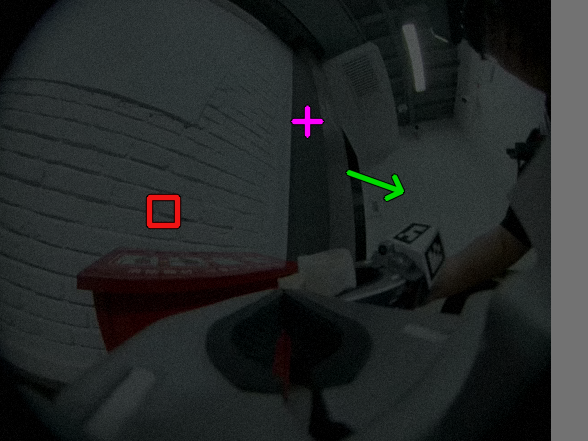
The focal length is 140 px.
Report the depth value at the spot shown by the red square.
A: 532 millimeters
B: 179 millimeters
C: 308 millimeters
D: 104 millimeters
C
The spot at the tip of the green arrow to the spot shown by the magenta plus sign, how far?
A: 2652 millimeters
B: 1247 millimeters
A
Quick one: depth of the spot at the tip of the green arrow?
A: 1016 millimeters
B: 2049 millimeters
B
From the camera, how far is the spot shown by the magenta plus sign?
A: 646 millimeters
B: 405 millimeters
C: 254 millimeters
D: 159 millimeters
A
